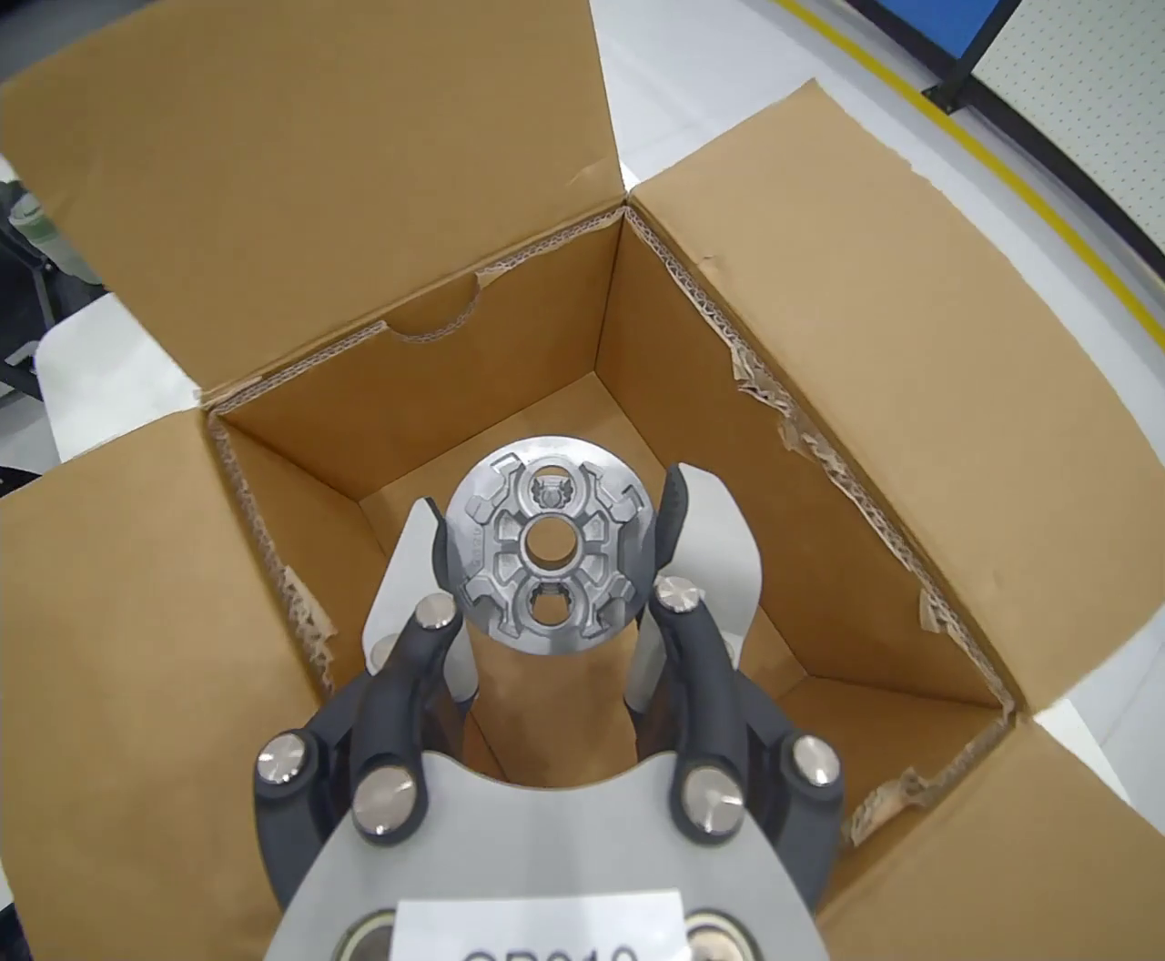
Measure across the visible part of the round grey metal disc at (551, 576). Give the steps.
Physical span ≈ 5.8 cm
Edge pixels: (546, 436), (555, 654)
Span in pixels = sqrt((555 - 546)^2 + (654 - 436)^2) = 218 px
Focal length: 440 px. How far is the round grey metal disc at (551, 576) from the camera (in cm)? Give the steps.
Depth = focal length * physical span / span in pixels = 440 * 5.8 / 218 = 11.7 cm
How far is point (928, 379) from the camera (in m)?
0.196
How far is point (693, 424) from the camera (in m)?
0.284
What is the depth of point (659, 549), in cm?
9.8
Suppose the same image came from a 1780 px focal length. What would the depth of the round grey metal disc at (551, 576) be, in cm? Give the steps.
Depth = focal length * physical span / span in pixels = 1780 * 5.8 / 218 = 47.4 cm
